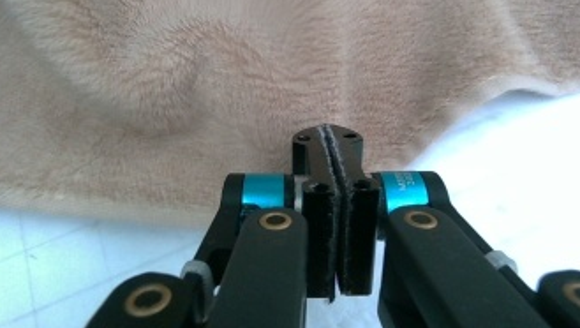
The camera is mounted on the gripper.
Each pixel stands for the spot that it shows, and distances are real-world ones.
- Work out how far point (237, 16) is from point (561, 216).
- It comes to 12.8 cm.
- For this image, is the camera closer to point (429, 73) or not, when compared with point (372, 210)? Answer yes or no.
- no
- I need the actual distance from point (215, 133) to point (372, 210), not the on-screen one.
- Around 5.9 cm.
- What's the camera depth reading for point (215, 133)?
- The depth is 11.9 cm.
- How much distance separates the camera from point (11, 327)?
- Estimated at 11.7 cm.
